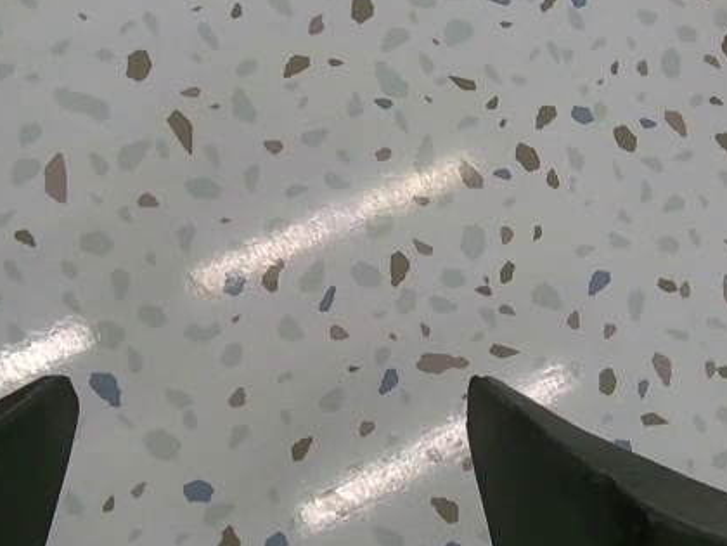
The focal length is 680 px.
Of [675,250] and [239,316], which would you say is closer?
[239,316]

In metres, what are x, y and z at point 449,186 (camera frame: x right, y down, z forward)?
(0.051, -0.052, 0.413)

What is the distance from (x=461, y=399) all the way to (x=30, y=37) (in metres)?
0.319

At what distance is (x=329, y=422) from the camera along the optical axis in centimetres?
37.5

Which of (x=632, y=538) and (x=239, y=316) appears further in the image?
(x=239, y=316)

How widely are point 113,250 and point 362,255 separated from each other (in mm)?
140

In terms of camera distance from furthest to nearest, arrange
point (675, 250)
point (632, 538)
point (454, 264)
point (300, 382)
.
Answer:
1. point (675, 250)
2. point (454, 264)
3. point (300, 382)
4. point (632, 538)

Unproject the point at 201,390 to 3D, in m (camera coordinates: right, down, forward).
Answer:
(-0.088, 0.064, 0.359)

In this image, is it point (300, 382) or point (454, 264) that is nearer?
point (300, 382)

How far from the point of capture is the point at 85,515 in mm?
336

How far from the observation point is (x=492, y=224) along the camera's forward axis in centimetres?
41.7

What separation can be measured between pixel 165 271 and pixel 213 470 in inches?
4.36

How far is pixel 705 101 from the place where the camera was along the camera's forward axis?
46.9cm

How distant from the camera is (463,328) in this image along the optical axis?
1.321ft

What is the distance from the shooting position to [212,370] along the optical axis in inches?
14.26

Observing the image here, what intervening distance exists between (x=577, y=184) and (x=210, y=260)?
0.233 meters

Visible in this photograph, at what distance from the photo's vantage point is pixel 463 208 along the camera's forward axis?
41.3 cm

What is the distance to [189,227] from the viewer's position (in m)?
0.370

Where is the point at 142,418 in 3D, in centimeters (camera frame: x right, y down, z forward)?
(-11.8, 7.7, 35.0)

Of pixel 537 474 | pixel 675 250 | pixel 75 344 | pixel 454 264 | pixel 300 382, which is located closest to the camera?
pixel 537 474

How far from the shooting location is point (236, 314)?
0.370 metres

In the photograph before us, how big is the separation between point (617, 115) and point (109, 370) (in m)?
0.350

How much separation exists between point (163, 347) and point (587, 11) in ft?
1.133
